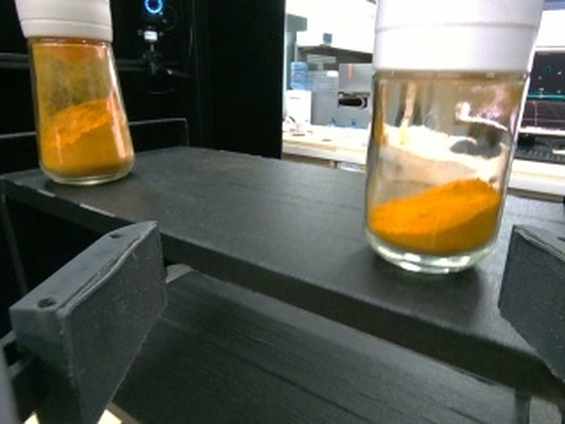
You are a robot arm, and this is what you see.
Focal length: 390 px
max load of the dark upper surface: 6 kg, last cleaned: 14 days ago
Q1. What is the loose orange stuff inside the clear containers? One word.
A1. powder

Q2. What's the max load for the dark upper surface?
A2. 6 kg

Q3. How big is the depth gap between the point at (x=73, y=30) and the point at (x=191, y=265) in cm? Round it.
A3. 7 cm.

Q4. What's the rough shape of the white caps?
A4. roughly cylindrical

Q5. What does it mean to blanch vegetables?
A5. boil briefly, then chill in ice water

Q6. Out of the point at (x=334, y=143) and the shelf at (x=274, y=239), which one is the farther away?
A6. The point at (x=334, y=143).

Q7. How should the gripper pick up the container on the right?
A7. Grip it gently around the middle and keep it upright, since it looks like glass.

